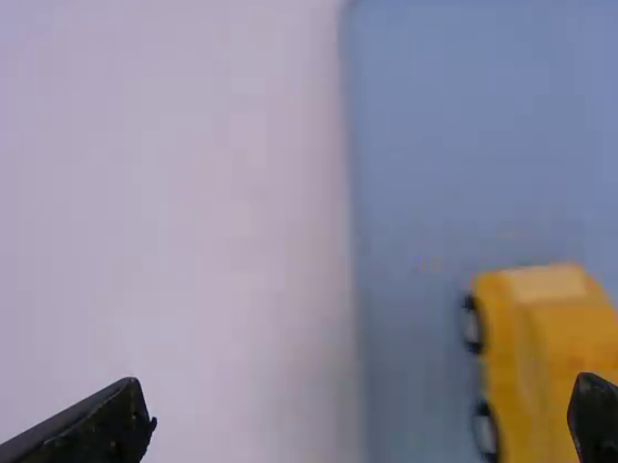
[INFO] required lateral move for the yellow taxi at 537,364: Right.
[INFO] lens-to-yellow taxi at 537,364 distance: 166 mm.
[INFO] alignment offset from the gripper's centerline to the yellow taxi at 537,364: Right 69 mm, then down 42 mm.
